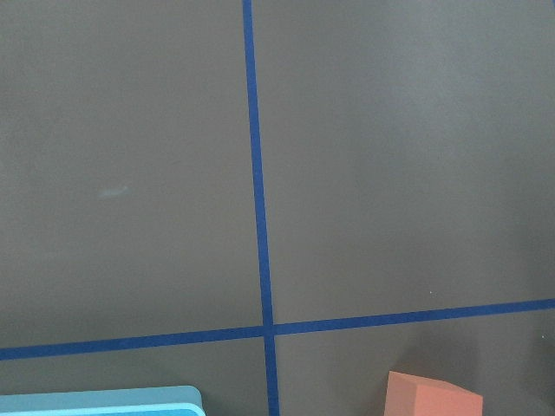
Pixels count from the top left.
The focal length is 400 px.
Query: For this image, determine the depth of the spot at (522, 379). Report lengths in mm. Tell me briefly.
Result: Estimated at 380 millimeters.
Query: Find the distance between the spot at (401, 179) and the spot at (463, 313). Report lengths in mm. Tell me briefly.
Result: Around 140 millimeters.
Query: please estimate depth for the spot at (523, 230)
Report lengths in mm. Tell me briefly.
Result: That's 406 millimeters.
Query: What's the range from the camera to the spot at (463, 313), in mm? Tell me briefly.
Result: Around 382 millimeters.
